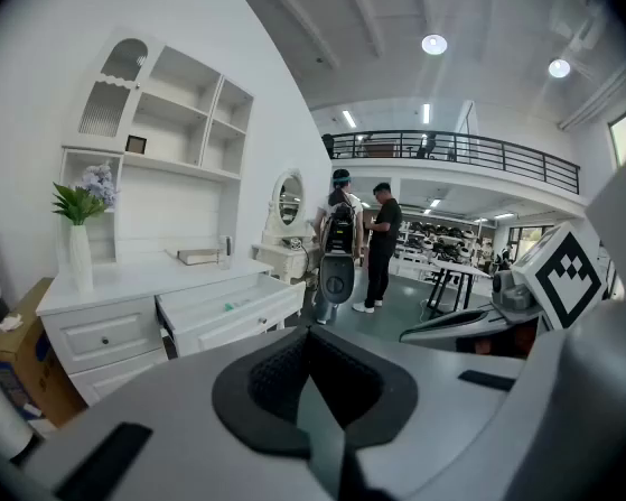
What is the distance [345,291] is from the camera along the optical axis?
1.434m

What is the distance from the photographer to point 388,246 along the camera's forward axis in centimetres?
196.9

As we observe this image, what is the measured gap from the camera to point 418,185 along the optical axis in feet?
13.081

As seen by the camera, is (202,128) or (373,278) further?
(373,278)

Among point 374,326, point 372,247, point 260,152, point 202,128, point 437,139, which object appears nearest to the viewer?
point 202,128

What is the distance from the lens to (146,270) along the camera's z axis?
53.7 centimetres

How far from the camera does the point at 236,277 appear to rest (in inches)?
28.42

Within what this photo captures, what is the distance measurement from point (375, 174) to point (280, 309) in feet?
14.422

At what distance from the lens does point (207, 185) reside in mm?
1030

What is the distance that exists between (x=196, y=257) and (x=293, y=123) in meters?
1.811

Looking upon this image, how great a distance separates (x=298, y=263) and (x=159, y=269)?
105.6cm

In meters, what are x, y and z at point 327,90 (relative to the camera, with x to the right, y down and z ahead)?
(0.464, -4.360, 3.561)

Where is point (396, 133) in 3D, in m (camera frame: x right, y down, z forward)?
(2.307, -3.118, 3.792)

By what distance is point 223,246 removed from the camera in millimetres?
724

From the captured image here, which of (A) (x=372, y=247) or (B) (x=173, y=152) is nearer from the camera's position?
(B) (x=173, y=152)

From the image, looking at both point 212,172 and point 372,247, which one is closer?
point 212,172

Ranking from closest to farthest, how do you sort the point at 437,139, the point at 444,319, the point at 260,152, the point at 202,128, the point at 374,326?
the point at 444,319 → the point at 202,128 → the point at 260,152 → the point at 374,326 → the point at 437,139

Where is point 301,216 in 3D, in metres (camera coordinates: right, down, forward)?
(-0.141, -0.431, 2.128)

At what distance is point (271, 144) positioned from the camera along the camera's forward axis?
1.466m

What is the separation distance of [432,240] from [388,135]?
3.029 meters

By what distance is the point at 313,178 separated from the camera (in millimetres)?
2257

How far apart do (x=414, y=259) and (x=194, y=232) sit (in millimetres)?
4662

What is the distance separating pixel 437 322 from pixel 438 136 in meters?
5.425
